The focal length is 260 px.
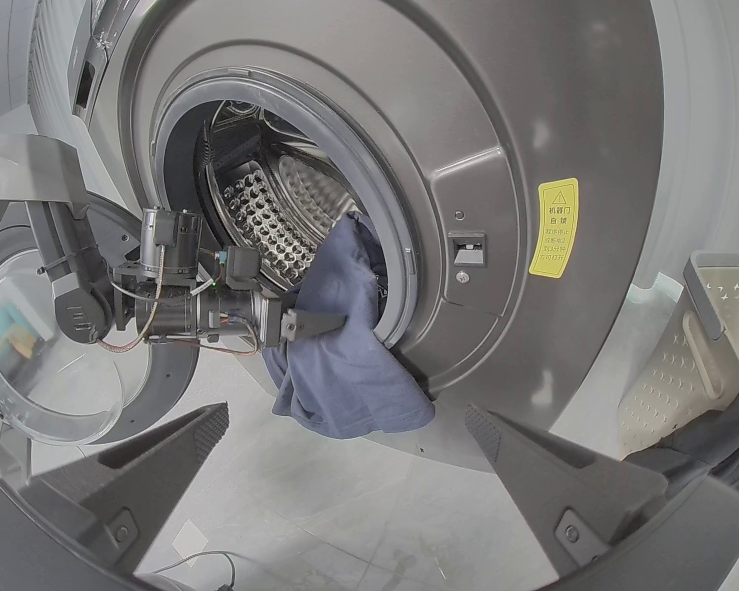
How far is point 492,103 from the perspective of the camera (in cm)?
8.9

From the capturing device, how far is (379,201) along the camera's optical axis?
0.146m

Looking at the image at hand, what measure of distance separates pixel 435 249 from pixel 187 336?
0.741 ft

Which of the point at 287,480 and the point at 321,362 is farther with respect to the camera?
the point at 287,480

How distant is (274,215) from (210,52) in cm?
43.5

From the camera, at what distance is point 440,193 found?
0.443ft

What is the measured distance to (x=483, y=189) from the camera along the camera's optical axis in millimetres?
122

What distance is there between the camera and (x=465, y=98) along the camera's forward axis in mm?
93

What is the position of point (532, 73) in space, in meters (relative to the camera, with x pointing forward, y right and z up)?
(0.073, 0.069, 0.087)

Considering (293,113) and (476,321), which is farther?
(476,321)

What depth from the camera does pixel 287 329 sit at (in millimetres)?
238

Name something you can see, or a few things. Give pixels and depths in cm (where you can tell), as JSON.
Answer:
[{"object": "dark garment", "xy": [738, 448]}, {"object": "blue garment", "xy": [351, 361], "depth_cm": 26.5}]

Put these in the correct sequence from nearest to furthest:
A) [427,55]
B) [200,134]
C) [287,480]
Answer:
[427,55] → [200,134] → [287,480]

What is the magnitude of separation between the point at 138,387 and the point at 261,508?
0.359 m

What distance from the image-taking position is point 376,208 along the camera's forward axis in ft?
0.494

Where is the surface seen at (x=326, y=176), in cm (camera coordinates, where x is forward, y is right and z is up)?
(47.9, -8.3, 23.9)

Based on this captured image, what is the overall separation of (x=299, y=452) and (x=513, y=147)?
2.103 ft

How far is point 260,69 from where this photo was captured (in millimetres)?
114
